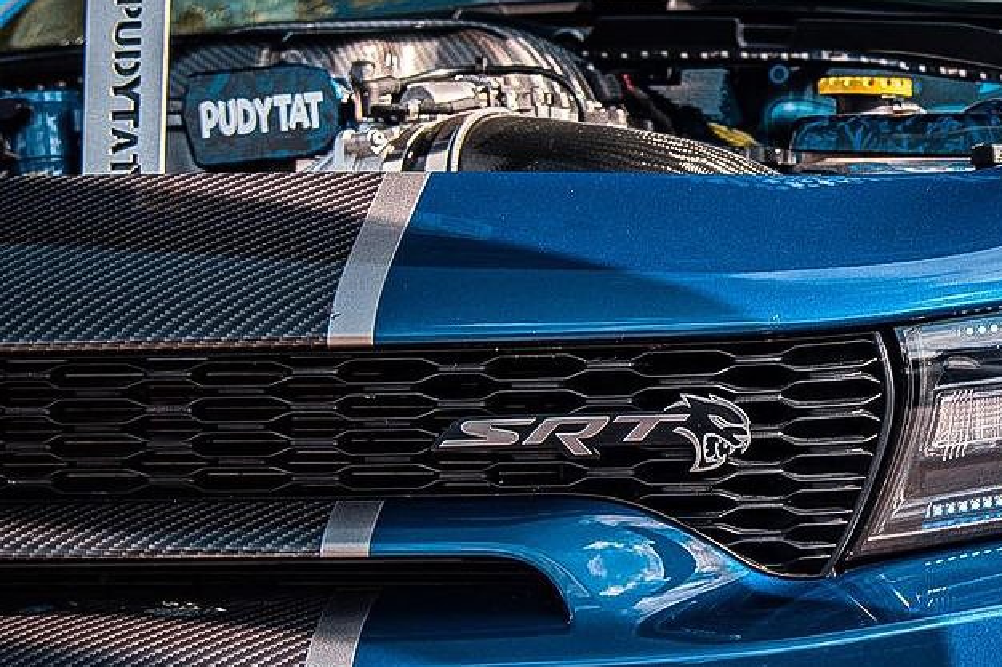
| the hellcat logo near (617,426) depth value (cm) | 176.4 |
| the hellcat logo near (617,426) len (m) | 0.189 |
